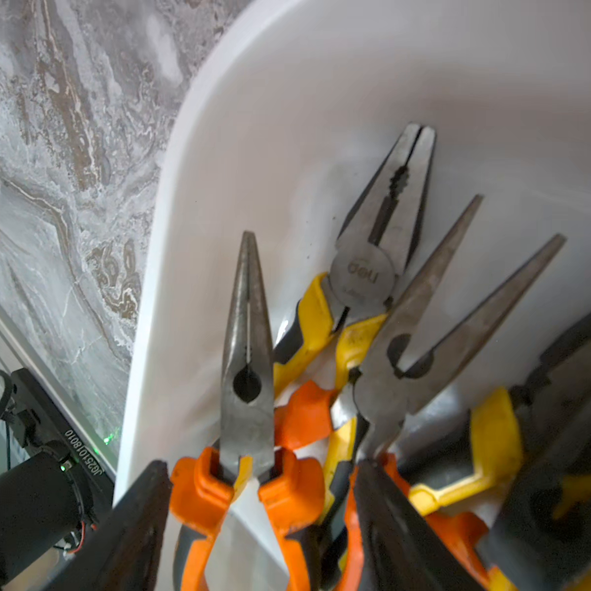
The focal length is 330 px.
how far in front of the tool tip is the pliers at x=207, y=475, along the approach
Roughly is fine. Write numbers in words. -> one centimetre
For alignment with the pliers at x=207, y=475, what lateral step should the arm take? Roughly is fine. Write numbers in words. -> two centimetres left
